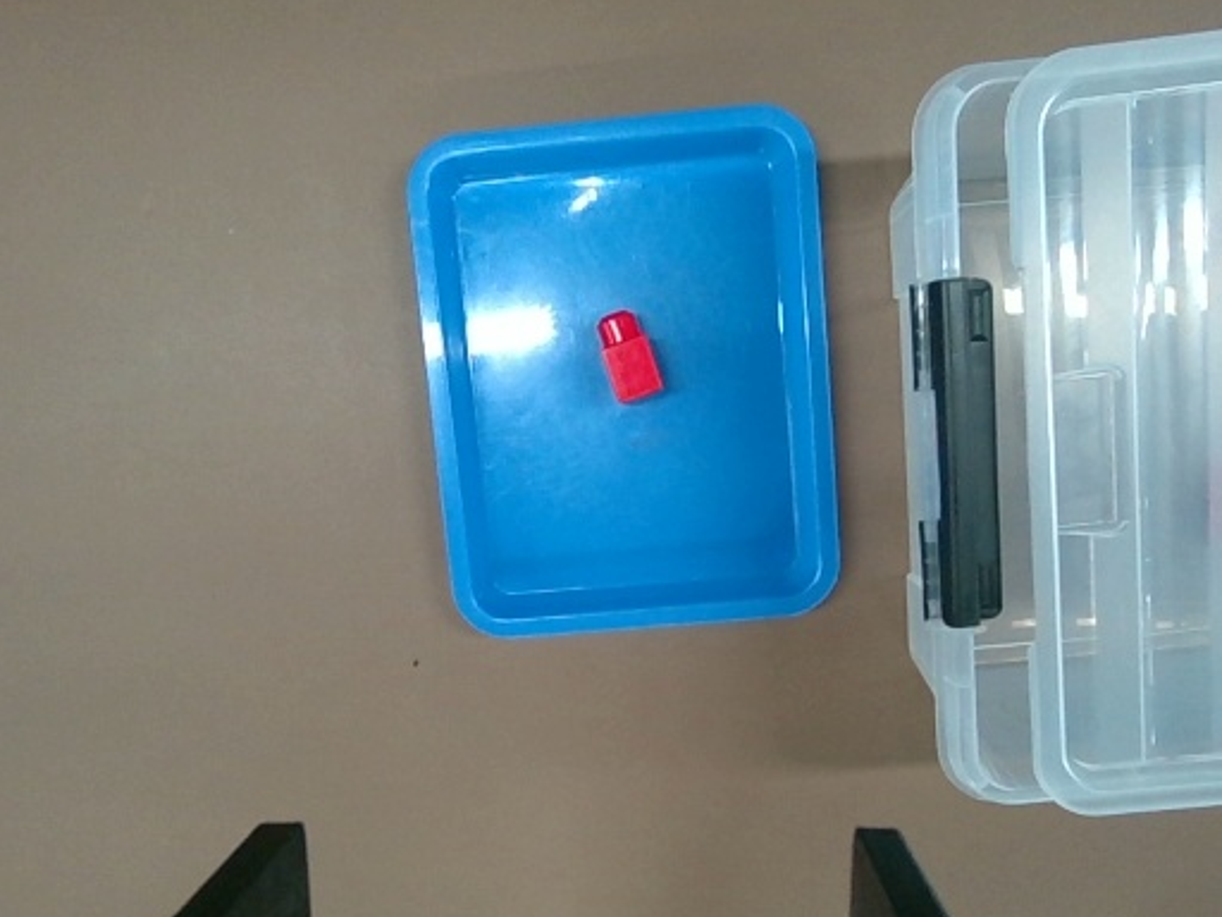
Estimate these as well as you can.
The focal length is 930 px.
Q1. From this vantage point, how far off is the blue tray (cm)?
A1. 65.2cm.

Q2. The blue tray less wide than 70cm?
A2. Yes.

